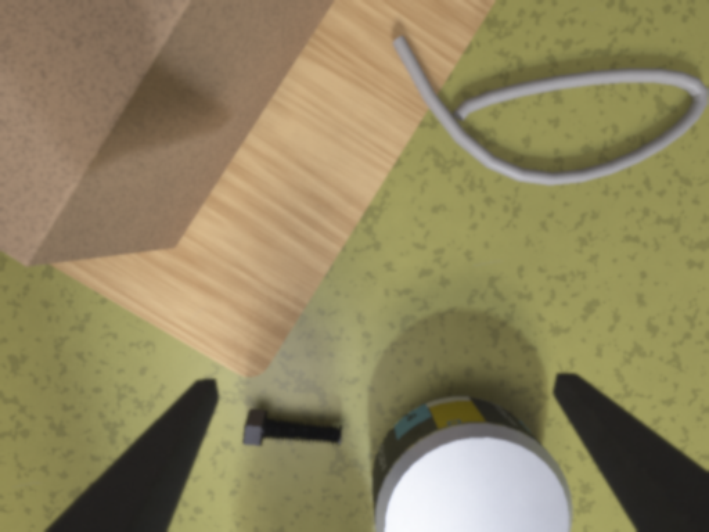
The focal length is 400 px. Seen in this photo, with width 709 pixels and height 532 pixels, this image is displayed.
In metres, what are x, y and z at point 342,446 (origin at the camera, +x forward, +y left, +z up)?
(0.198, 0.006, -0.090)

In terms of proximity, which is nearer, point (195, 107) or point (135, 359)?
point (195, 107)

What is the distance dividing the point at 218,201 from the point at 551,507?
7.75 inches

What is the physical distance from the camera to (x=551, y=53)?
182 mm

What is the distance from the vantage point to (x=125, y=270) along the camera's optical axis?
0.613ft

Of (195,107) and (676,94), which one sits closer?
(195,107)

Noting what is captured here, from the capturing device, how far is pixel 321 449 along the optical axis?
0.198 metres

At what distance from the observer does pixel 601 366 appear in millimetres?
197

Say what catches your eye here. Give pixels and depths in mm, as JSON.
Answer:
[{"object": "bolt", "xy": [285, 430], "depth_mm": 184}, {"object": "can", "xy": [467, 473], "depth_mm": 163}]

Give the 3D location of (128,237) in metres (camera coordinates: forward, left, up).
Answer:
(0.138, 0.079, 0.010)

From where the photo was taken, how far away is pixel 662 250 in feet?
0.629

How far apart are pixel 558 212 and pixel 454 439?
0.376 feet

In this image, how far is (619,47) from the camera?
182 millimetres

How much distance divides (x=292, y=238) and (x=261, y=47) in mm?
80

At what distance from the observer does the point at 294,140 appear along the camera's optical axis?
7.19 inches

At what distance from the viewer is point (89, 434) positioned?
19.5 centimetres

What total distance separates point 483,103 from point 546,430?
16.1 cm
